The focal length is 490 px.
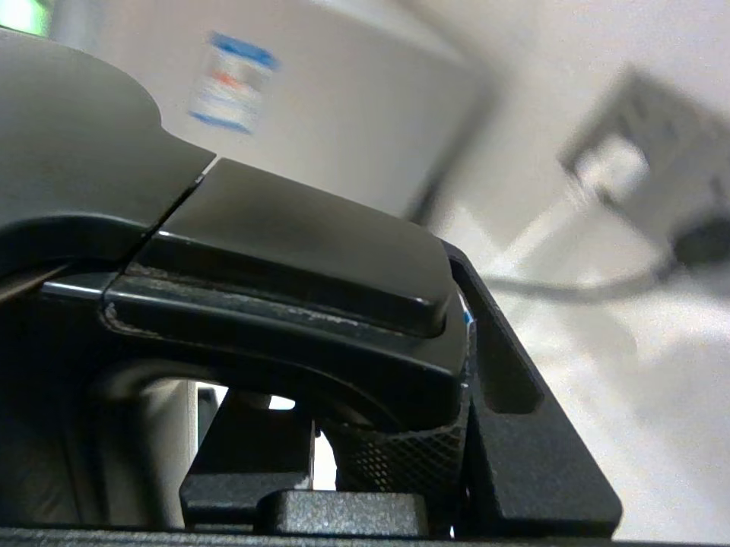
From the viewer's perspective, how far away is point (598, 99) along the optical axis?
1.381 feet

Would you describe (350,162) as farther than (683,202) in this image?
Yes

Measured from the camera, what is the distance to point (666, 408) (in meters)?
0.372

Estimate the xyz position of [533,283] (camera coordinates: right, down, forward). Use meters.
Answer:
(0.160, 0.010, 0.477)

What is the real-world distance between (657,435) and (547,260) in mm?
168

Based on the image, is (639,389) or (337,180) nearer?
(639,389)

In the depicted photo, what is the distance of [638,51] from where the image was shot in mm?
394

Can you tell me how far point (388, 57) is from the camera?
39.6 centimetres

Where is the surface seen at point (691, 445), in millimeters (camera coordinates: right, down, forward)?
(231, 122, 358)

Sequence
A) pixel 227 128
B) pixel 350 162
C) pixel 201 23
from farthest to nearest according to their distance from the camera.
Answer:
pixel 350 162, pixel 227 128, pixel 201 23

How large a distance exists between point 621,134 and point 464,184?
0.161 metres

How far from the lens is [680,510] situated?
36.0 cm

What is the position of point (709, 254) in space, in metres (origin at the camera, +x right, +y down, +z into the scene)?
(0.240, -0.013, 0.355)

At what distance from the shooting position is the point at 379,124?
43.7 centimetres

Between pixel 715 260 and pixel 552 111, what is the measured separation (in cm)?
18.9

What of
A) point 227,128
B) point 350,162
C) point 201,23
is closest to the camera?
point 201,23

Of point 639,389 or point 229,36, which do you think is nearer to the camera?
point 229,36

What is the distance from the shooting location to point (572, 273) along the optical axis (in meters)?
0.442

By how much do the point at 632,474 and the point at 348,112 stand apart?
1.205 feet

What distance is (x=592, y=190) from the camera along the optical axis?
42.7 centimetres

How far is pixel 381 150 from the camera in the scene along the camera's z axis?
459mm

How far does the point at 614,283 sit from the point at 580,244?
0.046 meters

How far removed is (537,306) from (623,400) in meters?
0.109
